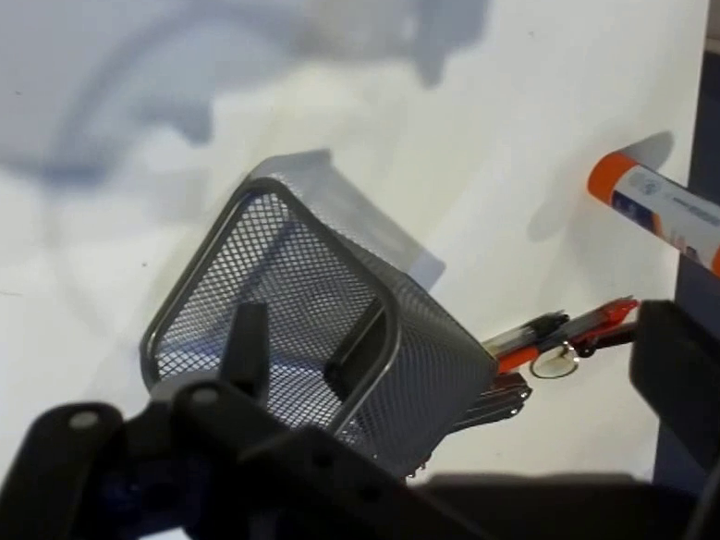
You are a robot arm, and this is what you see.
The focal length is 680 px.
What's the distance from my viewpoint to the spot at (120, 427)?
In this image, the depth of the spot at (120, 427) is roughly 10.7 centimetres.
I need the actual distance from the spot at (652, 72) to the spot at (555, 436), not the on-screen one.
The straight-line distance between the spot at (652, 72) and the spot at (555, 436) is 29.5 centimetres.
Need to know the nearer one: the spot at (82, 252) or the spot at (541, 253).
Between the spot at (82, 252) and the spot at (541, 253), the one closer to the camera is the spot at (82, 252).
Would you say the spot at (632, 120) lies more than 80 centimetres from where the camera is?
No.
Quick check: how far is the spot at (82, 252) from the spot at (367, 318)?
The real-world distance between the spot at (82, 252) and the spot at (367, 318) is approximately 13.9 centimetres.
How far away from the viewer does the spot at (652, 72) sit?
The depth of the spot at (652, 72) is 34.8 centimetres.
